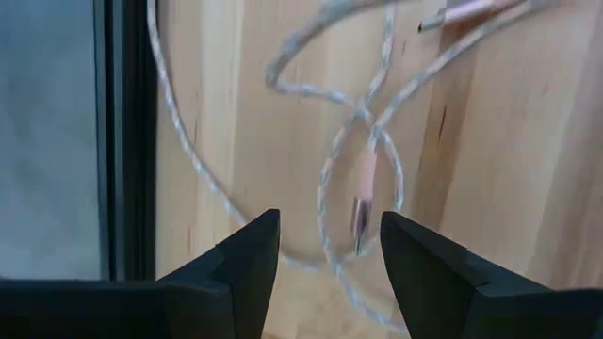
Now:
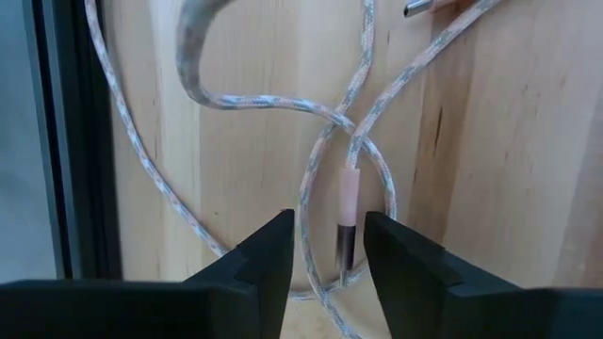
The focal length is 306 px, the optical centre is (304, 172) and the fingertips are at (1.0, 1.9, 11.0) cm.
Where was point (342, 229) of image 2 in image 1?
[357, 202]
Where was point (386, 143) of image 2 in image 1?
[398, 136]
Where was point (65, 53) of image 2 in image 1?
[127, 49]
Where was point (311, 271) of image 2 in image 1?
[327, 245]
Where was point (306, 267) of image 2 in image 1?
[323, 241]
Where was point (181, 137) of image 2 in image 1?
[218, 125]
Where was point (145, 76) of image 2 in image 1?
[191, 71]
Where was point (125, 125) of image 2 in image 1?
[171, 113]
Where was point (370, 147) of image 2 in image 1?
[386, 138]
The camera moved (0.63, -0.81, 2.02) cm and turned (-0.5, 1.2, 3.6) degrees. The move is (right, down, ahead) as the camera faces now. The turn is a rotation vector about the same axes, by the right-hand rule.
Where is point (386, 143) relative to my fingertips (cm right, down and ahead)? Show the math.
Match in image 1: (398, 136)
Lens distortion: small
Corrected for the turn = (398, 136) rotated by (0.5, -1.2, -3.6) degrees = (389, 128)
Shift in y = 128 - 143 = -15 px
Pixels from centre = 128 - 172 = -44 px
Depth = (focal length * move down - pixels from centre * move ahead) / shift = (306 * (-0.81) - (-44) * 2.02) / (-15) = (-247.86 - (-88.88)) / (-15) = -158.98 / (-15) = 10.6 cm
Right of the camera = (x - centre x) * depth / focal length = (386 - 304) * 10.6 / 306 = 2.8 cm
Down from the camera = (y - centre y) * depth / focal length = (143 - 172) * 10.6 / 306 = -1.0 cm
Offset = (right, down, depth) - fingertips = (2.8, -1.0, 10.6) - (1.0, 1.9, 11.0) = (1.8, -2.9, -0.4) cm
Would closing now pinch that exact spot? no
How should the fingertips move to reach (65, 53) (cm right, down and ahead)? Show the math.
Match in image 1: (127, 49)
Lens distortion: small
Corrected for the turn = (127, 49) rotated by (0.5, -1.2, -3.6) degrees = (110, 56)
Shift in x = 110 - 65 = 45 px
Pixels from centre = 110 - 304 = -194 px
Depth = (focal length * move right - pixels from centre * move ahead) / shift = (306 * 0.63 - (-194) * 2.02) / 45 = (192.78 - (-391.88)) / 45 = 584.66 / 45 = 13.0 cm
Right of the camera: about -10.3 cm
Down from the camera: about -5.1 cm
Offset = (right, down, depth) - fingertips = (-10.3, -5.1, 13.0) - (1.0, 1.9, 11.0) = (-11.3, -7.0, 2.0) cm
Would closing now pinch that exact spot? no
